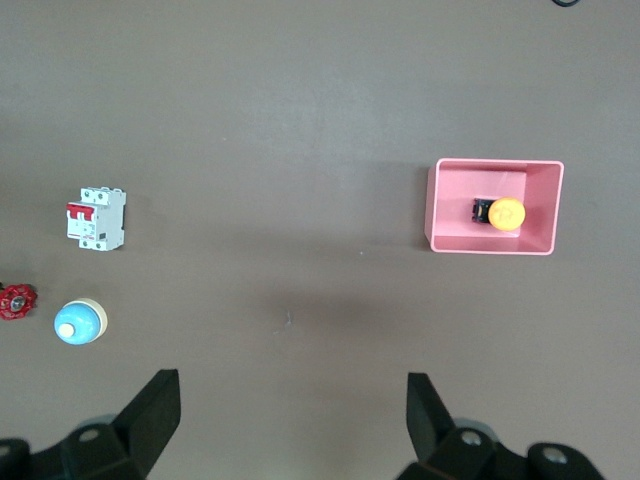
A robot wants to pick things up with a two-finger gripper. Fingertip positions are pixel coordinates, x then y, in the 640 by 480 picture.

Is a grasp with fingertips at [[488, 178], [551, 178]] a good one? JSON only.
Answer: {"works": false, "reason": "misses"}

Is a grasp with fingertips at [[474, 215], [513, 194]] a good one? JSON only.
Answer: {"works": true}

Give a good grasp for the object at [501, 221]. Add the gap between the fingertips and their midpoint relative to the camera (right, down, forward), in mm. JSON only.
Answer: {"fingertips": [[489, 235], [504, 187]], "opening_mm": 59, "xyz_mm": [209, -36, 462]}

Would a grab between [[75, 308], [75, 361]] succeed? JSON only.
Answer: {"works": false, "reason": "finger_hits_object"}

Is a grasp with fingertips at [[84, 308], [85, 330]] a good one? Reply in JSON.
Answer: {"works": false, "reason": "too_narrow"}

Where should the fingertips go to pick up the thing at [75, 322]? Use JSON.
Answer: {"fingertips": [[68, 295], [101, 342]]}

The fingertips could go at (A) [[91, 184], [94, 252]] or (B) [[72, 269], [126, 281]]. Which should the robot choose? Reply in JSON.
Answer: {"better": "A", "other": "misses"}

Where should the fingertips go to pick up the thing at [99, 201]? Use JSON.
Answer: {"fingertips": [[94, 184], [96, 252]]}

